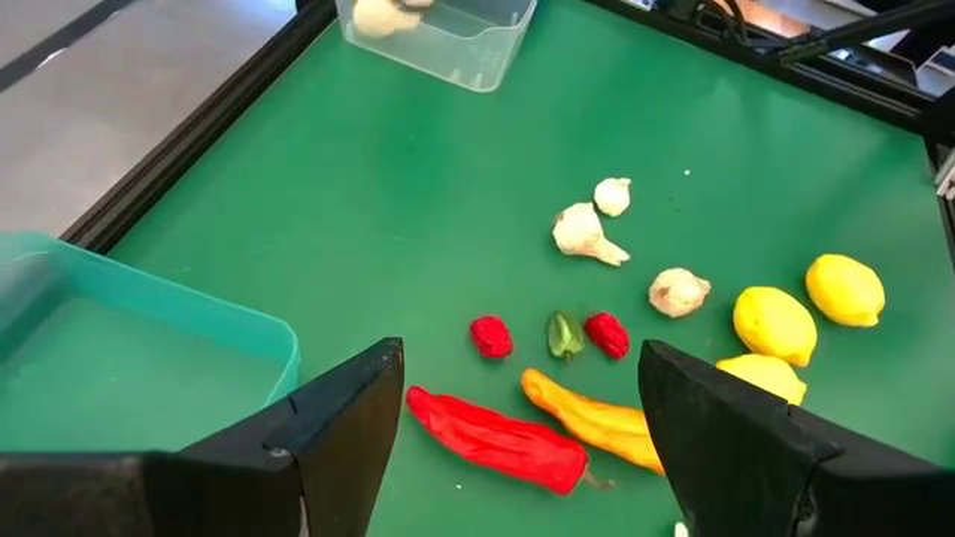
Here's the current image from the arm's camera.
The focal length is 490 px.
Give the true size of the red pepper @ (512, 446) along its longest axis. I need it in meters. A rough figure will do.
close to 0.12 metres
